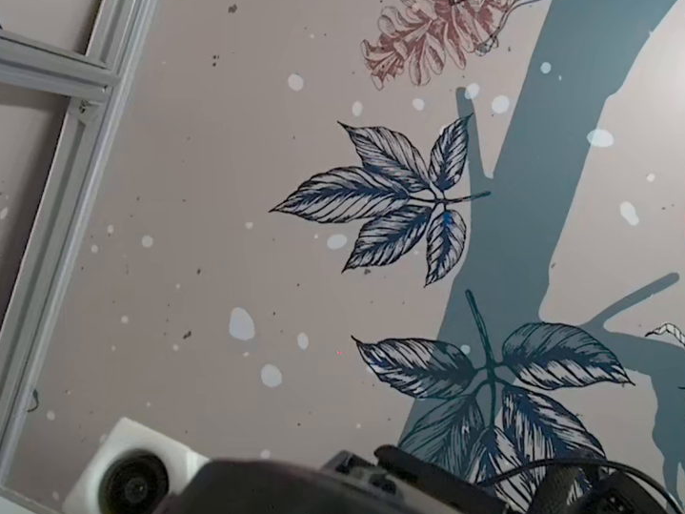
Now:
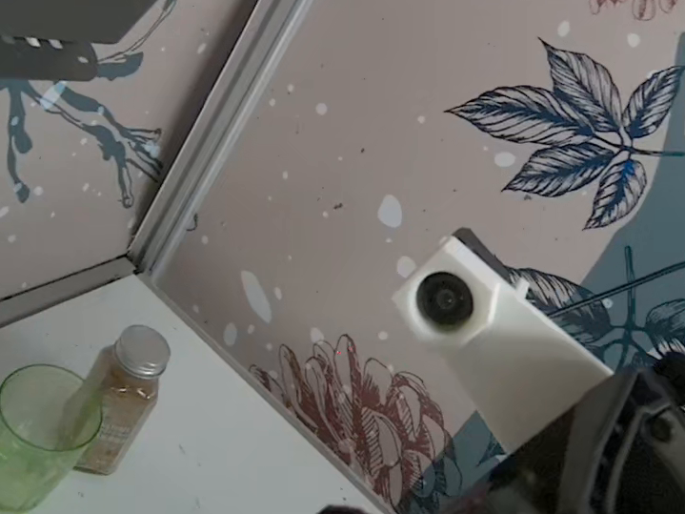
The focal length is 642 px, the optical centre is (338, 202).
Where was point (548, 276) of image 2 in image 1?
[406, 340]
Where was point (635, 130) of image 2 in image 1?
[443, 182]
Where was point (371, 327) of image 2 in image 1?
[250, 446]
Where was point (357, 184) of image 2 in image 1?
[201, 307]
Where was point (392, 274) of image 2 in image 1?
[259, 386]
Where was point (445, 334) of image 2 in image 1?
moved
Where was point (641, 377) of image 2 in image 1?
moved
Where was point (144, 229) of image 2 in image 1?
out of view
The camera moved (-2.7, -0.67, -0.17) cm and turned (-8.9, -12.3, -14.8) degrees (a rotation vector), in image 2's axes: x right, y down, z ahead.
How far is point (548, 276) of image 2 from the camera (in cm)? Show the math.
Match in image 1: (406, 340)
Lens distortion: small, but non-square pixels can throw off triangulation
Estimated depth: about 67.5 cm
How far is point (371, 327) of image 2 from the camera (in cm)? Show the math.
Match in image 1: (250, 446)
Lens distortion: small, but non-square pixels can throw off triangulation
Estimated depth: about 75.9 cm
